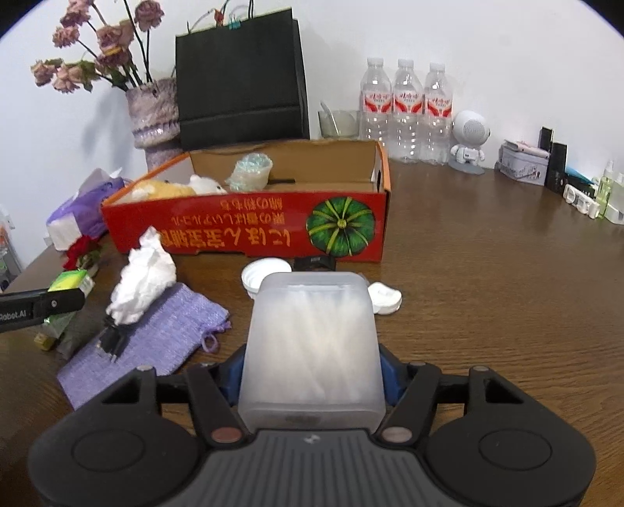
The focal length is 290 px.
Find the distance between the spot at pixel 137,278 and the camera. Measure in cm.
19.7cm
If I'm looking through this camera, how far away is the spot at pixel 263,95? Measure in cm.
43.7cm
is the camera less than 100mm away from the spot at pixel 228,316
Nope
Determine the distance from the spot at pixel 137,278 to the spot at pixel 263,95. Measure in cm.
41.1cm
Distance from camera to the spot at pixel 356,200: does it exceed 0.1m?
Yep
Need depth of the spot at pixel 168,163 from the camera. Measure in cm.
38.8cm
